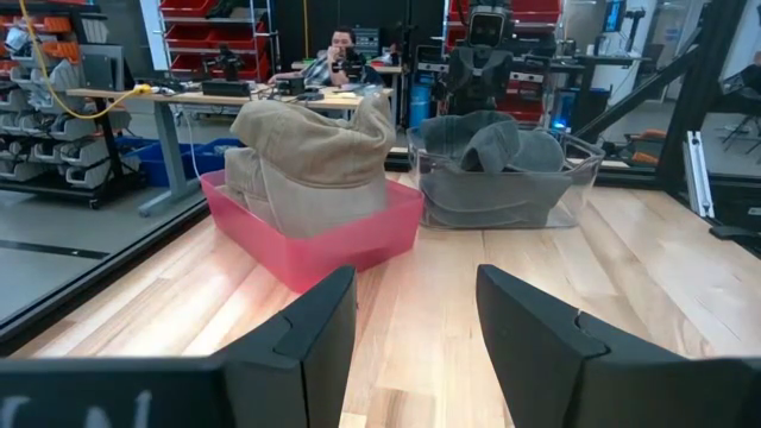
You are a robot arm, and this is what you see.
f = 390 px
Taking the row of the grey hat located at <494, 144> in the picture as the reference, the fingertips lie below it.
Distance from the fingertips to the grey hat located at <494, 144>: 403 millimetres.
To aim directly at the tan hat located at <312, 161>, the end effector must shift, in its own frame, down.
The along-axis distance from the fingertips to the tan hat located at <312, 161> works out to 315 millimetres.
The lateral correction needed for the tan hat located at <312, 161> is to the left.
